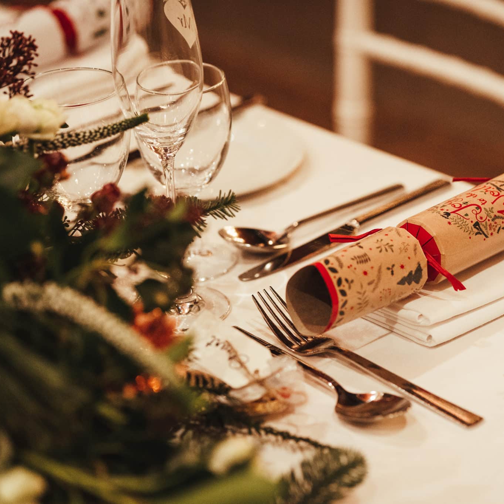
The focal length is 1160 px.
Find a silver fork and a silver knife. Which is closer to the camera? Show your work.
Silver fork: at (355, 359), depth ≈ 83.7 cm
Silver knife: at (324, 239), depth ≈ 97.5 cm
Depths: 83.7 < 97.5
Closer: silver fork
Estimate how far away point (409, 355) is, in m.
0.856
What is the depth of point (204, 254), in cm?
97.9
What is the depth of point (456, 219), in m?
0.882
